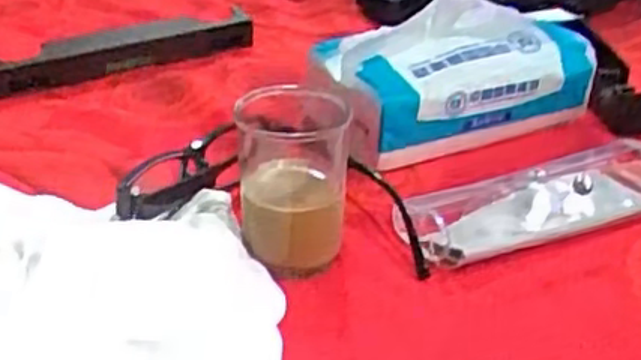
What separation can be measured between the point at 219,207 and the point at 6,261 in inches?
4.03

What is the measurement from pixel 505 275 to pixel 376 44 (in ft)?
0.500

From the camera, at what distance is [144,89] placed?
0.584 m

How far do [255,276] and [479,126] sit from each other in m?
0.180

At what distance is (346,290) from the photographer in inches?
15.99

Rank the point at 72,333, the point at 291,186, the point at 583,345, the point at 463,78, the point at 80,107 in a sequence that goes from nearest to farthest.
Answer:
the point at 72,333 → the point at 583,345 → the point at 291,186 → the point at 463,78 → the point at 80,107

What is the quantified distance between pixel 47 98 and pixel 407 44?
0.829ft

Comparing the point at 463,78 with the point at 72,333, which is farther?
the point at 463,78

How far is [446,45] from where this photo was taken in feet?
1.656

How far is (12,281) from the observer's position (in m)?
0.370

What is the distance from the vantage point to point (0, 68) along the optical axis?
0.592m

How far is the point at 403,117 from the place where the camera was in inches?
18.69

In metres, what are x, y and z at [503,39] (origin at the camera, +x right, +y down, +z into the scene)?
(0.106, -0.081, 0.508)

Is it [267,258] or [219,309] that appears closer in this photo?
[219,309]

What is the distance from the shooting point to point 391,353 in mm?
368

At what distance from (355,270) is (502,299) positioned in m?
0.070

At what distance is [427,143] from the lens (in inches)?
19.45

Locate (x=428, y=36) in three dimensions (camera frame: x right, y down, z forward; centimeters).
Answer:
(6.1, -8.1, 49.4)

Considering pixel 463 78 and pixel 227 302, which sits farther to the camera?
pixel 463 78

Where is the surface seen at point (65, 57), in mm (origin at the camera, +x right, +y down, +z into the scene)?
(-176, -85, 597)

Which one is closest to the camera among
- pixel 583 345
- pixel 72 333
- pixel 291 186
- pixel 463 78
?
pixel 72 333

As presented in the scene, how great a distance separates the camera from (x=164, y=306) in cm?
34.6

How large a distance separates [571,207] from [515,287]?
0.203 feet
